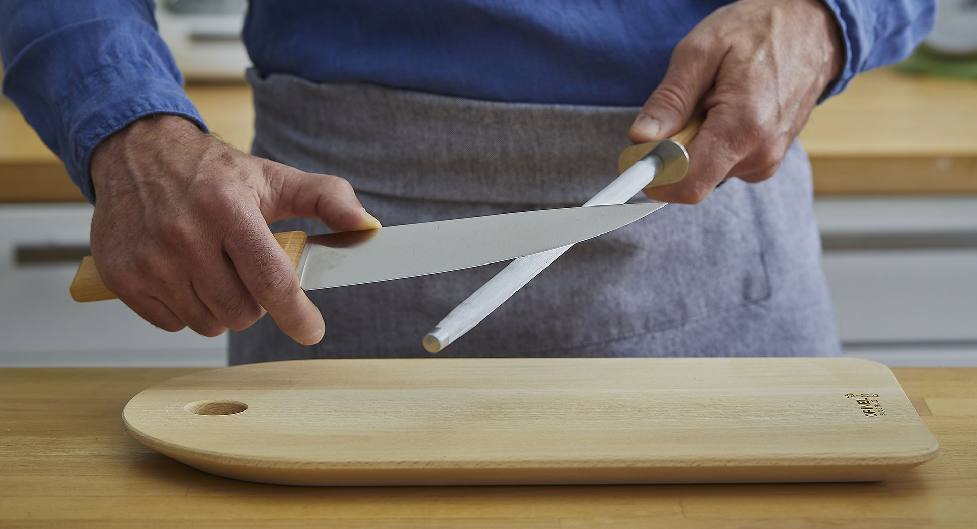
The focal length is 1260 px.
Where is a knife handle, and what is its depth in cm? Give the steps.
Pixel: (99, 292)
Edge pixels: (70, 288), (305, 241)
Apparent span = sqrt((305 - 70)^2 + (288 - 241)^2) = 240 px
Physical span ≈ 13.2 cm
Depth = focal length * physical span / apparent span = 1260 * 13.2 / 240 = 69.3 cm
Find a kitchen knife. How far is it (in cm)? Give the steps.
Pixel: (422, 248)
Edge pixels: (75, 292), (661, 204)
Apparent span = sqrt((661 - 75)^2 + (292 - 204)^2) = 593 px
Physical span ≈ 31.5 cm
Depth = focal length * physical span / apparent span = 1260 * 31.5 / 593 = 66.9 cm
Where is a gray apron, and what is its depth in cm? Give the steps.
Pixel: (523, 168)
Edge pixels: (254, 153), (826, 295)
Apparent span = sqrt((826 - 254)^2 + (295 - 153)^2) = 589 px
Physical span ≈ 38.3 cm
Depth = focal length * physical span / apparent span = 1260 * 38.3 / 589 = 81.9 cm
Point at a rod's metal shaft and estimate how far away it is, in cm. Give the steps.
Pixel: (532, 262)
Edge pixels: (424, 348), (659, 158)
Apparent span = sqrt((659 - 424)^2 + (348 - 158)^2) = 302 px
Physical span ≈ 15.5 cm
Depth = focal length * physical span / apparent span = 1260 * 15.5 / 302 = 64.7 cm
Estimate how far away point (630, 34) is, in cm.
78.9
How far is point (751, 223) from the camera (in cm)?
84.1
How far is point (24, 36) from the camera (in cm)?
75.3
